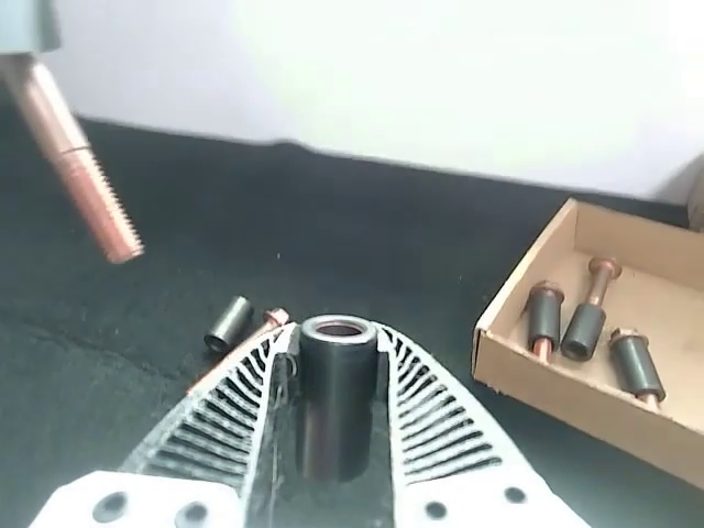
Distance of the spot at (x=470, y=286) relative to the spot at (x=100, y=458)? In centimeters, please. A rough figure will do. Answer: It's about 27 cm.
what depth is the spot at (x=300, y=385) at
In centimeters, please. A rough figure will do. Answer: That's 12 cm.
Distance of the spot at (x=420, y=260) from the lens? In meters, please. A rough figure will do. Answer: About 0.41 m.
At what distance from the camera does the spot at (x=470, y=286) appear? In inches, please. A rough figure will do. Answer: That's 15 in.
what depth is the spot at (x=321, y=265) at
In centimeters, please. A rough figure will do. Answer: I'd say 42 cm.
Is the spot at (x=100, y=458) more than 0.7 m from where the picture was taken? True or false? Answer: False
